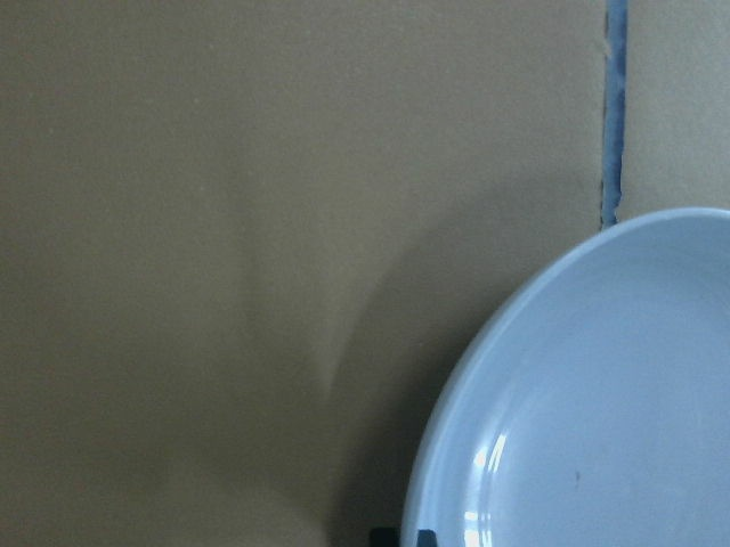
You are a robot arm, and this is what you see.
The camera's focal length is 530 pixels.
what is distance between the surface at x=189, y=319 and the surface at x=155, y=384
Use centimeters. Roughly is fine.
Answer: 2 cm.
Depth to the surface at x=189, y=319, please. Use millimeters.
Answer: 143 mm.
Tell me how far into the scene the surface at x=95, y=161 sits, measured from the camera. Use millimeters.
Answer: 133 mm.
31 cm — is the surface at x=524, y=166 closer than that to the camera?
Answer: Yes.
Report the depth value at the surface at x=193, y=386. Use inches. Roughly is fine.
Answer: 6 in.
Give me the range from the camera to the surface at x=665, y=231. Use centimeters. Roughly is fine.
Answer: 18 cm.
